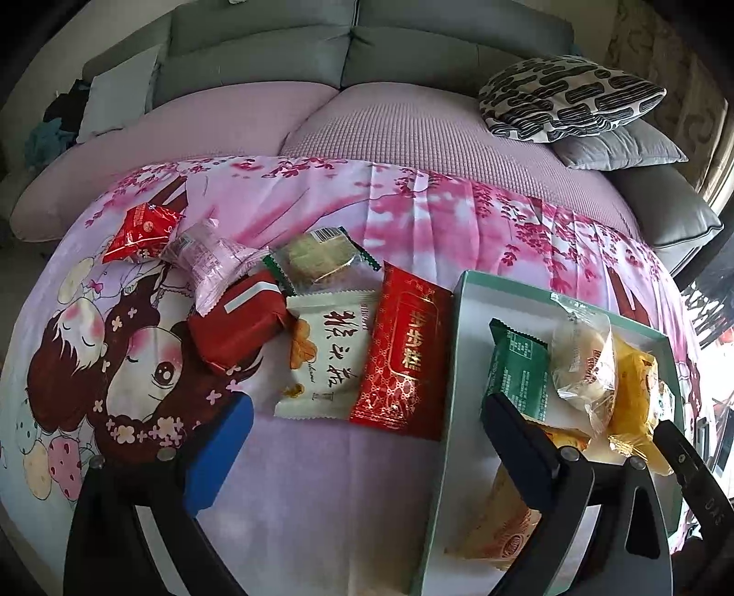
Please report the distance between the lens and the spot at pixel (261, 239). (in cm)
24.1 cm

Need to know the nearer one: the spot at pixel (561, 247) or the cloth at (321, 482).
the cloth at (321, 482)

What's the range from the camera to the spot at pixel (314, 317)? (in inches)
7.0 in

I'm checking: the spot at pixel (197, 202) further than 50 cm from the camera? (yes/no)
no

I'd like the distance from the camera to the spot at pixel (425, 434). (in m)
0.162 m

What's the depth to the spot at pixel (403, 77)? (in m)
0.620 m

